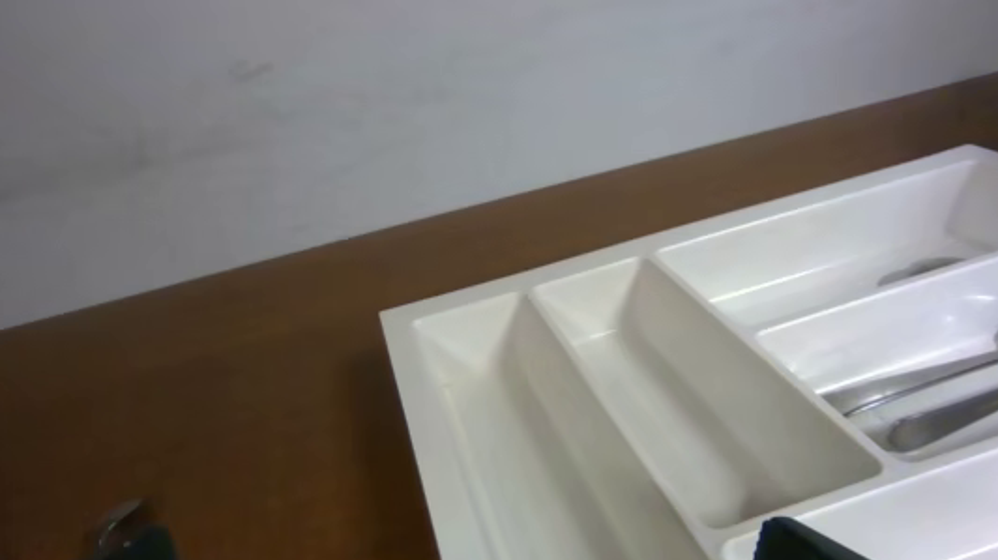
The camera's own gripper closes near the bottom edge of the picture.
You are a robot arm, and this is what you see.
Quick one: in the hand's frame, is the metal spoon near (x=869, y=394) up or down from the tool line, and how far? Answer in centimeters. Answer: down 9.4 cm
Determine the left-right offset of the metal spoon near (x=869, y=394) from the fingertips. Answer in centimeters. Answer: right 21.1 cm
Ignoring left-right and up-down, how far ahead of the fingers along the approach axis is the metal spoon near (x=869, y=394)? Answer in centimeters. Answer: 20.2 cm
